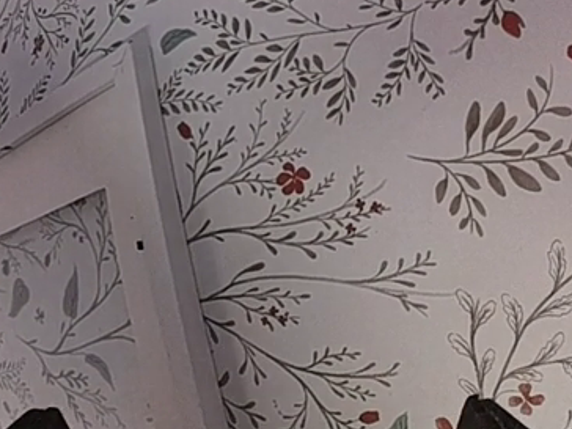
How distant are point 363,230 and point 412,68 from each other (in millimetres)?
65

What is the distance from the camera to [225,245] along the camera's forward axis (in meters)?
0.239

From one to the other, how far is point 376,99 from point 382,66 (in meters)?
0.013

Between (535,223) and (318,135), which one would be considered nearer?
(535,223)

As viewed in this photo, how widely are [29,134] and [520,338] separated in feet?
0.952

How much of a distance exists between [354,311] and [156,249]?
0.337ft

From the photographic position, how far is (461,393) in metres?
0.187

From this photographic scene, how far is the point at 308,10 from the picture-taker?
0.713 feet

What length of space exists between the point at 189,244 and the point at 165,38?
105 millimetres

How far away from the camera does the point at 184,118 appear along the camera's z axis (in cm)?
25.2

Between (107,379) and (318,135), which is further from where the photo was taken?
(107,379)

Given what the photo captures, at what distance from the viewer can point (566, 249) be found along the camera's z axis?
0.169 meters

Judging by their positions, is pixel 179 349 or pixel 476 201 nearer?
pixel 476 201

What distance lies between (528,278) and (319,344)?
0.087 m

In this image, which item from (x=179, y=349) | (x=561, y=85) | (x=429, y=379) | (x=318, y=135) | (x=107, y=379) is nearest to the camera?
(x=561, y=85)

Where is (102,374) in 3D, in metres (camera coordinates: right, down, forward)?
(-0.101, 0.092, 0.281)

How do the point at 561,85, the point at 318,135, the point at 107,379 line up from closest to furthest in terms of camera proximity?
the point at 561,85 → the point at 318,135 → the point at 107,379

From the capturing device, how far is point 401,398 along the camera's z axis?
199 mm

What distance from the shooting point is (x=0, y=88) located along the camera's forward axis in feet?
1.114

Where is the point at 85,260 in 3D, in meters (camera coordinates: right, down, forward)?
(-0.112, 0.027, 0.287)

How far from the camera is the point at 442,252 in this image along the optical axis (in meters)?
0.191

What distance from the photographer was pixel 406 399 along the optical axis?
19.8 cm

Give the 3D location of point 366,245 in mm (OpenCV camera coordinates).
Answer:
(31, 12, 206)
